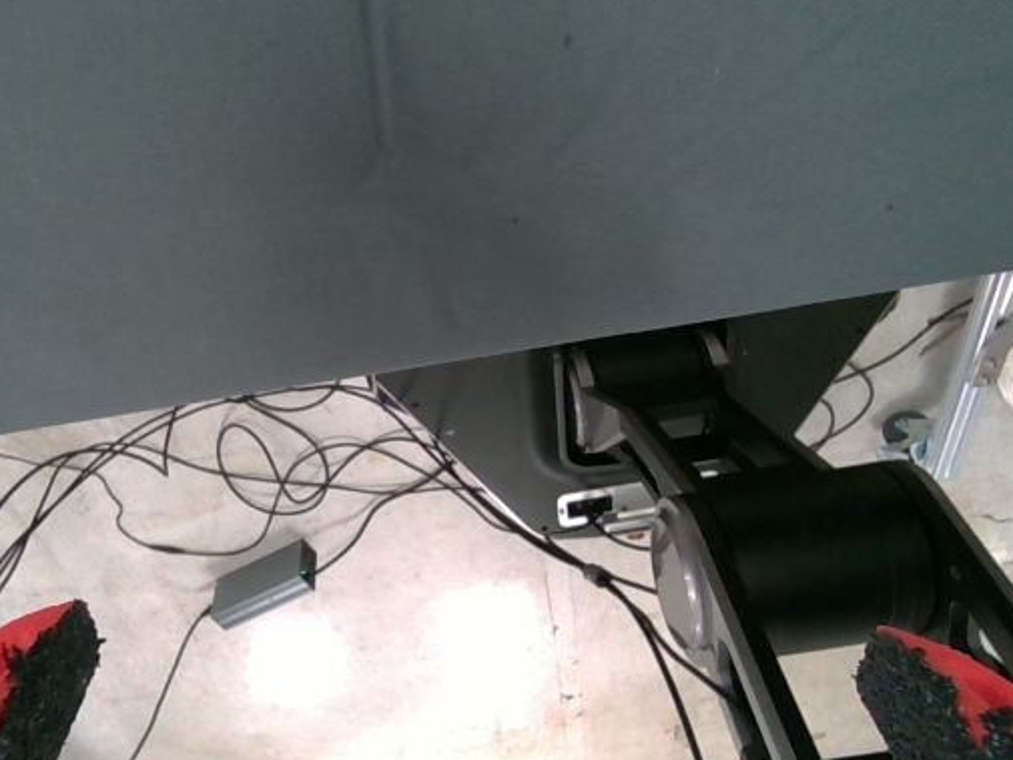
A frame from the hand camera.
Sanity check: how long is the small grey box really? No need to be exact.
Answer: 0.2m
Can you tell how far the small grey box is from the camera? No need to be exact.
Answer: 1.3m
